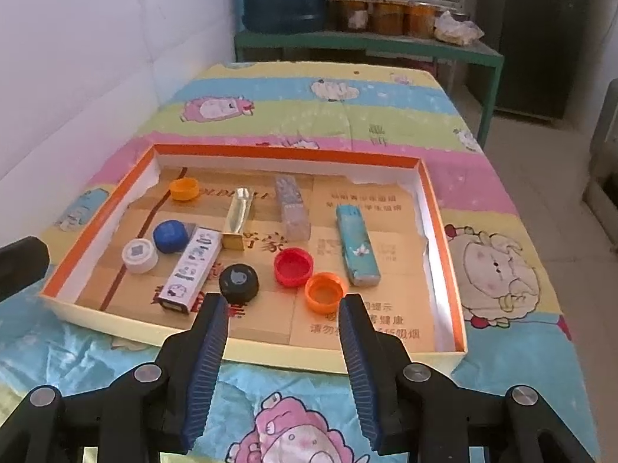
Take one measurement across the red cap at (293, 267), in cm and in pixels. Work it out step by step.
Physical size ~ 3.0 cm
Endpoints: (273, 267), (312, 267)
Size in pixels = 312 - 273 = 39 px
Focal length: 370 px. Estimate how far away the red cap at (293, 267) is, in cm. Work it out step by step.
Depth = focal length * physical size / size in pixels = 370 * 3.0 / 39 = 28.5 cm
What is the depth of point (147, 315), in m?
0.254
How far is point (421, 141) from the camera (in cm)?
46.2
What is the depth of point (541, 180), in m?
1.320
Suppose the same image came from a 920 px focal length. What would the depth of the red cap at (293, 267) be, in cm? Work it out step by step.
Depth = focal length * physical size / size in pixels = 920 * 3.0 / 39 = 70.8 cm
